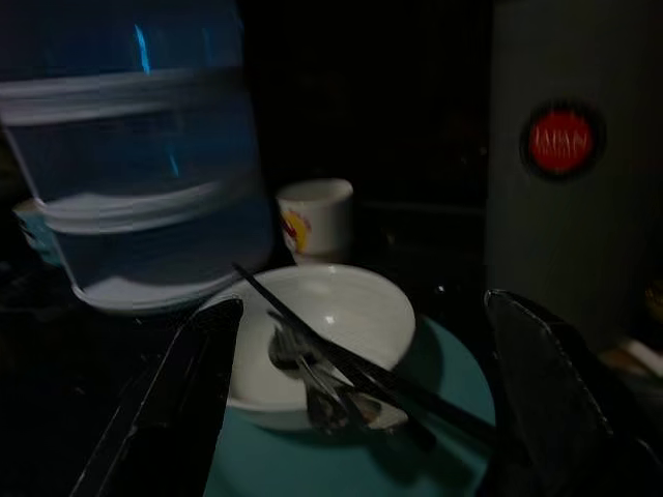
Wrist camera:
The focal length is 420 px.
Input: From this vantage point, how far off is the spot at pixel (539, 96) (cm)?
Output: 24.0 centimeters, roughly.
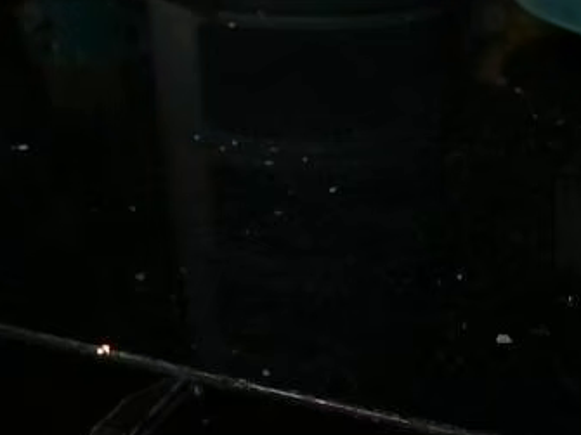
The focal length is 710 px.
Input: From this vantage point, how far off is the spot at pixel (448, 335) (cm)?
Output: 15.1 centimeters, roughly.
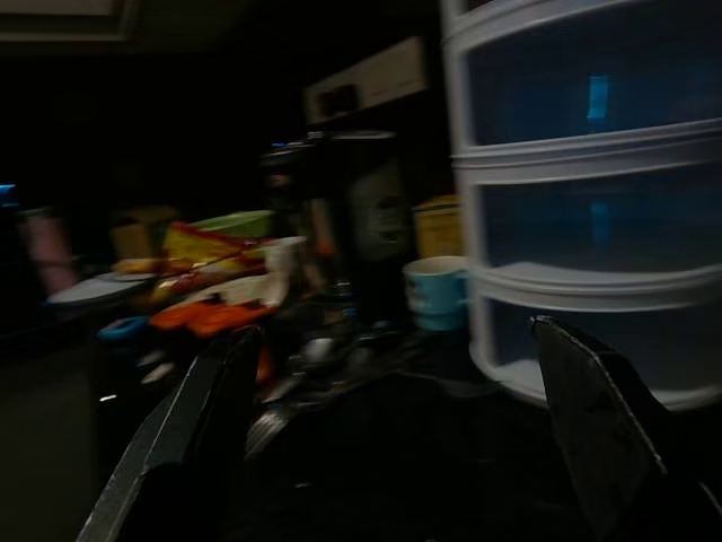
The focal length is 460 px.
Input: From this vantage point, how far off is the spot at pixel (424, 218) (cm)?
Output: 70.8 centimeters, roughly.
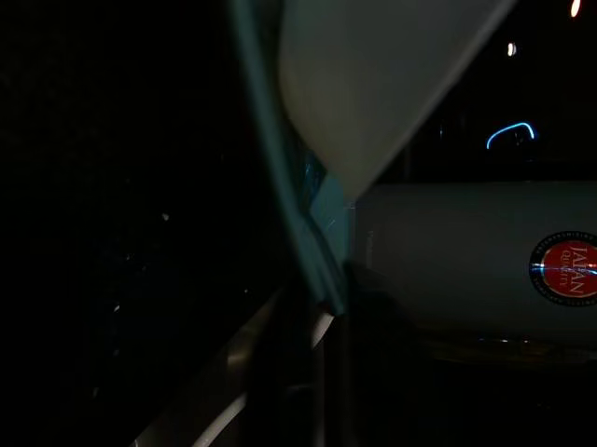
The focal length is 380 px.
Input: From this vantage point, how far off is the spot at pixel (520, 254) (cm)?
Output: 23.5 centimeters, roughly.
